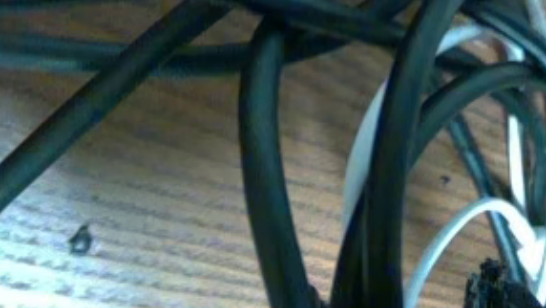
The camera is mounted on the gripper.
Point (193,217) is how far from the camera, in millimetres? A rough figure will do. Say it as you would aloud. One hundred twenty-seven millimetres
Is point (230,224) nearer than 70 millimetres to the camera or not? No
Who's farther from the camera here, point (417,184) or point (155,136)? Point (417,184)
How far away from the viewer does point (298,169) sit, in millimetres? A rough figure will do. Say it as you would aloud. One hundred thirty-two millimetres
